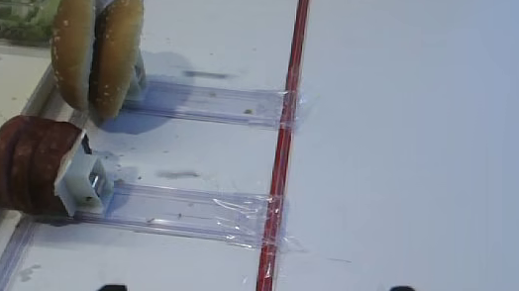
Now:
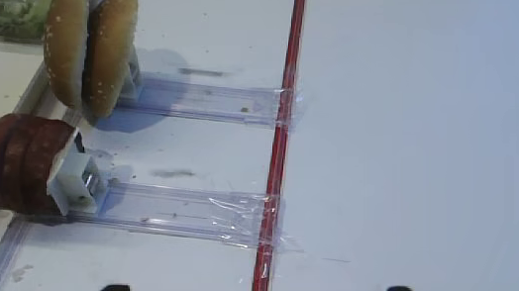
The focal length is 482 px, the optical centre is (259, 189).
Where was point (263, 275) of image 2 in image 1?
[267, 275]
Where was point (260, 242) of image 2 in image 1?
[264, 243]
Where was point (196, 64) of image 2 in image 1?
[201, 67]
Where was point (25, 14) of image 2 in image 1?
[32, 17]
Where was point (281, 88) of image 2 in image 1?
[285, 90]
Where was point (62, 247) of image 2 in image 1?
[69, 247]
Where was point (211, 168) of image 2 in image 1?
[215, 169]
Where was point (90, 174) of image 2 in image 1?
[97, 175]
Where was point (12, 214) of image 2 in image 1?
[20, 214]
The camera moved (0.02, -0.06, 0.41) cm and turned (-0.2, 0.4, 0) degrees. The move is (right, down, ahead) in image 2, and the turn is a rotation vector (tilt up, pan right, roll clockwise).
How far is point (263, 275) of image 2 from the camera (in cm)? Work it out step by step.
In image 1: (267, 275)
Lens distortion: small
Without the rotation = (267, 275) rotated by (0.2, -0.4, 0) degrees = (264, 273)
Parallax in y = 273 - 275 = -2 px, too small to triangulate
Depth ≈ 30.9 cm
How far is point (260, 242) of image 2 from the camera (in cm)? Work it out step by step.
In image 1: (264, 243)
Lens distortion: small
Without the rotation = (264, 243) rotated by (0.2, -0.4, 0) degrees = (261, 241)
Parallax in x = 261 - 260 = 1 px, too small to triangulate
Depth ≈ 32.3 cm
